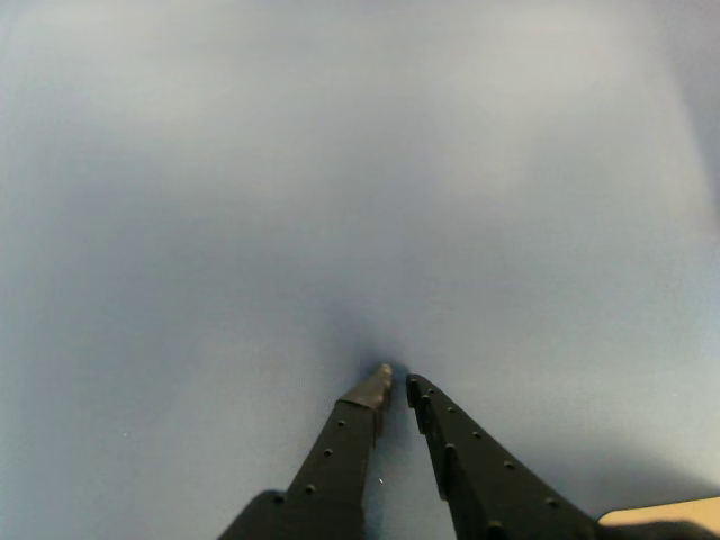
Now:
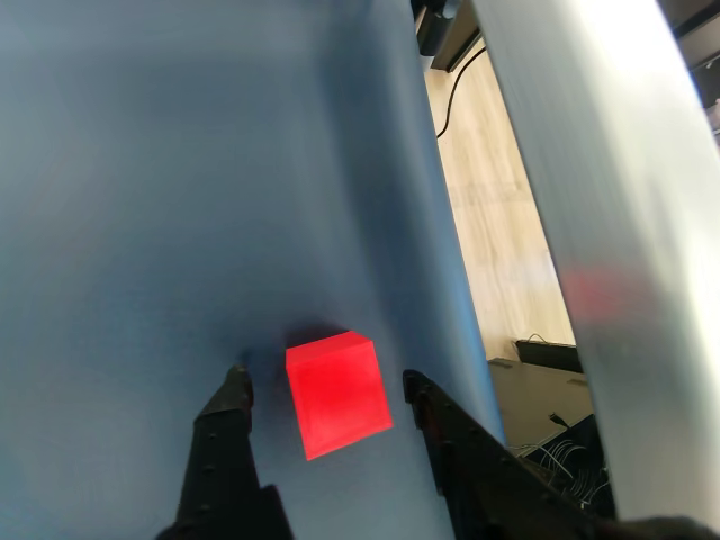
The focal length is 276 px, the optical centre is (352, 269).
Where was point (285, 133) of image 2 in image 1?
out of view
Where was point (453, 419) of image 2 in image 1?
on the gripper
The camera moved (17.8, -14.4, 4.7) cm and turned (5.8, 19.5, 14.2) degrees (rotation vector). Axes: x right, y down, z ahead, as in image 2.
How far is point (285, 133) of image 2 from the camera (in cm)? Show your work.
Match in image 1: out of view, so can't triangulate
Depth by eye ≈ 14.5 cm
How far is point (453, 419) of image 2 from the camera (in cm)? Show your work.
Match in image 1: it moves with the camera, so can't triangulate
Depth by eye ≈ 8.7 cm
